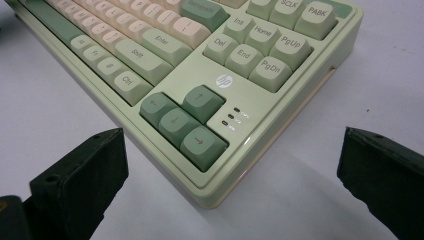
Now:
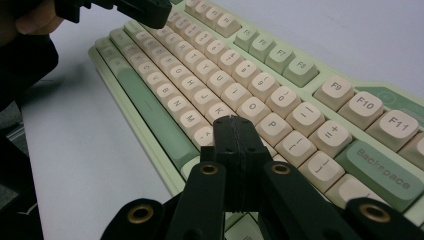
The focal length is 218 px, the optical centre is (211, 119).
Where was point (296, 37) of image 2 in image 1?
out of view
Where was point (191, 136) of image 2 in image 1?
[81, 25]
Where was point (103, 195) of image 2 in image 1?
[17, 91]
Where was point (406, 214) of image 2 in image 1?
[215, 31]
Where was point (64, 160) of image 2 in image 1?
out of view
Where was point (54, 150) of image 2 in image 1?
out of view
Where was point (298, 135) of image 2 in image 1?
[154, 5]
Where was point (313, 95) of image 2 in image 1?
out of view
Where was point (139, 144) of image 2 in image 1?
[50, 55]
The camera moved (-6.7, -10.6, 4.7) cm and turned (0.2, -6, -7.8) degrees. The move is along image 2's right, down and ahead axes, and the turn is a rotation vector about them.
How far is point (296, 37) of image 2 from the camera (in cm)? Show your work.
In image 1: out of view, so can't triangulate
Estimated depth ~ 22.4 cm
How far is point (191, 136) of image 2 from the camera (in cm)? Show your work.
In image 1: (81, 25)
Lens distortion: small
Without the rotation = (81, 25) rotated by (-0.2, 6, 7.8) degrees = (123, 16)
Shift in y = 16 - 136 = -120 px
Pixels from centre = 16 - 119 = -103 px
Depth = (focal length * move down - pixels from centre * move ahead) / shift = (218 * (-10.6) - (-103) * 4.7) / (-120) = (-2310.8 - (-484.1)) / (-120) = -1826.7 / (-120) = 15.2 cm
